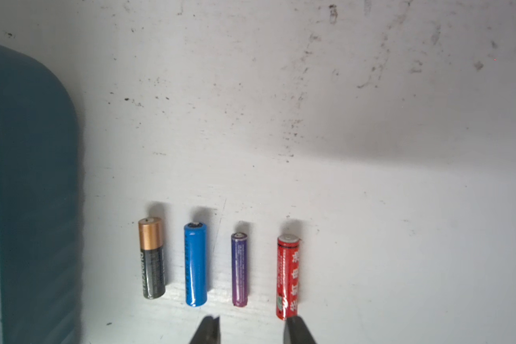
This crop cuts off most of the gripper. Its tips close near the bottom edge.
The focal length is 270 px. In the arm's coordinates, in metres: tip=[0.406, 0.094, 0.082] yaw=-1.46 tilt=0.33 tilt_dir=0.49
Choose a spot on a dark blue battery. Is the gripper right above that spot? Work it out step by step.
Dark blue battery: at (196, 259)
Going straight down, the gripper lands at: (260, 246)
Error right in the image ≈ -0.039 m
Error up in the image ≈ -0.006 m
Image right, in the arm's axes = (cos(yaw), sin(yaw)) = (cos(-1.46), sin(-1.46)) = (0.111, -0.994)
Image up, in the arm's axes = (-sin(yaw), cos(yaw)) = (0.994, 0.111)
Move = error right · image right + error up · image up = -0.039 · (0.111, -0.994) + (-0.006) · (0.994, 0.111) = (-0.010, 0.038) m
Goal = tip + move = (0.406, 0.094) + (-0.010, 0.038) = (0.396, 0.132) m
Distance to move = √((-0.010)² + 0.038²) = 0.039 m
Lined up (within 0.02 m)? 0.039 ≥ 0.02, so no
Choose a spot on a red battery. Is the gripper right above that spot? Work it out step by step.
Red battery: at (288, 242)
Going straight down, the gripper lands at: (260, 246)
Error right in the image ≈ 0.017 m
Error up in the image ≈ 0.008 m
Image right, in the arm's axes = (cos(yaw), sin(yaw)) = (cos(-1.46), sin(-1.46)) = (0.111, -0.994)
Image up, in the arm's axes = (-sin(yaw), cos(yaw)) = (0.994, 0.111)
Move = error right · image right + error up · image up = 0.017 · (0.111, -0.994) + 0.008 · (0.994, 0.111) = (0.010, -0.016) m
Goal = tip + move = (0.406, 0.094) + (0.010, -0.016) = (0.416, 0.078) m
Distance to move = √(0.010² + (-0.016)²) = 0.019 m
Lined up (within 0.02 m)? 0.019 < 0.02, so yes
